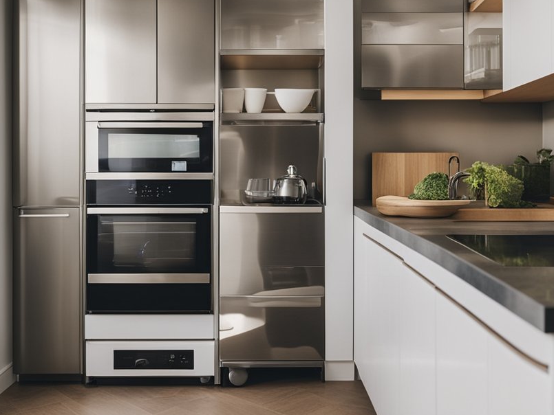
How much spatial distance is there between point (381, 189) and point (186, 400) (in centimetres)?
145

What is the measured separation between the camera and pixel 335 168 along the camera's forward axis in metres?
3.23

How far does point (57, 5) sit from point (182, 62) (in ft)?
2.23

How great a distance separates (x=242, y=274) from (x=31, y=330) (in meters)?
1.09

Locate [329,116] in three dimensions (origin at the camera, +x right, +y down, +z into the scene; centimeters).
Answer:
(27, -46, 320)

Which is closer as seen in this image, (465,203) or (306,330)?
(465,203)

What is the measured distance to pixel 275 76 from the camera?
3.59 metres

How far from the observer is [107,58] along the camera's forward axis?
3217 mm

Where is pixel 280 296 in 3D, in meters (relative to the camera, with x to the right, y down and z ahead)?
(0.02, 0.45, 3.23)

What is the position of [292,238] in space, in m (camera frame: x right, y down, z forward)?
(0.08, 0.15, 3.22)

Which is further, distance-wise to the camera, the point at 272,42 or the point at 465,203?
the point at 272,42

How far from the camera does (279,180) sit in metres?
3.28

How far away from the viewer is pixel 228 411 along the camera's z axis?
9.64ft

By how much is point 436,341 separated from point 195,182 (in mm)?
1873

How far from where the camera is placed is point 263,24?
3198 mm

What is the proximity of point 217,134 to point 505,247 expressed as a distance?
1.91 metres

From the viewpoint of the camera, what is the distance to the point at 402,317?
6.75 feet

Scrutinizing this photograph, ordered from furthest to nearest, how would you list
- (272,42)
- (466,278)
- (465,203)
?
(272,42), (465,203), (466,278)

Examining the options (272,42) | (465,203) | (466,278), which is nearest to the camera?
(466,278)

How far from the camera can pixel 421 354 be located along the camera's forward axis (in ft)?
5.85

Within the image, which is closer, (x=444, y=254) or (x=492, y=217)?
(x=444, y=254)

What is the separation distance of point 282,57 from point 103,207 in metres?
1.18

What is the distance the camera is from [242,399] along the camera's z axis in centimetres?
309
